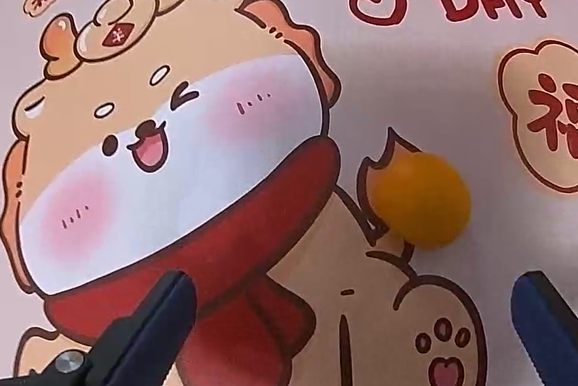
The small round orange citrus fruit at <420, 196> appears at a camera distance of 5 in.
